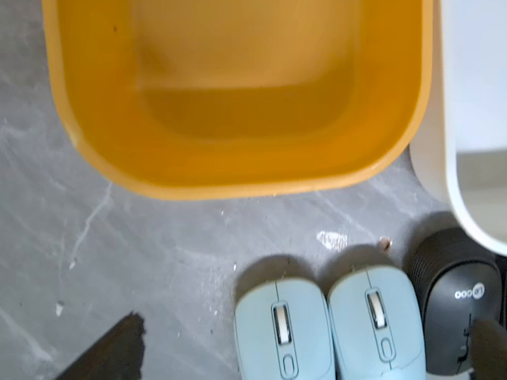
1. Side of the black mouse at (453, 273) with respect to the end effector: left or right?
Right
2. How far forward is the black mouse at (453, 273), measured from the fingertips along where the gripper points in inches?
3.8 in
